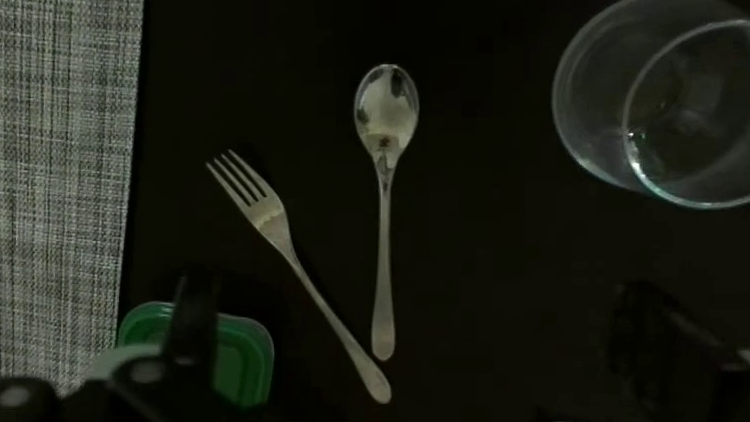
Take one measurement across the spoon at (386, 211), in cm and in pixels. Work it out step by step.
Physical span ~ 17.2 cm
Endpoints: (386, 64), (386, 359)
Apparent span = 359 - 64 = 295 px
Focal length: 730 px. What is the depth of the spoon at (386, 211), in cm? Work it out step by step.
Distance from the camera = focal length * physical span / apparent span = 730 * 17.2 / 295 = 42.6 cm
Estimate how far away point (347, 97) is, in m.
0.394
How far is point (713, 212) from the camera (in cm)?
38.6
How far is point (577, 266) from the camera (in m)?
0.406
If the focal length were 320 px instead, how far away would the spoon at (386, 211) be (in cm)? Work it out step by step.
Distance from the camera = focal length * physical span / apparent span = 320 * 17.2 / 295 = 18.7 cm
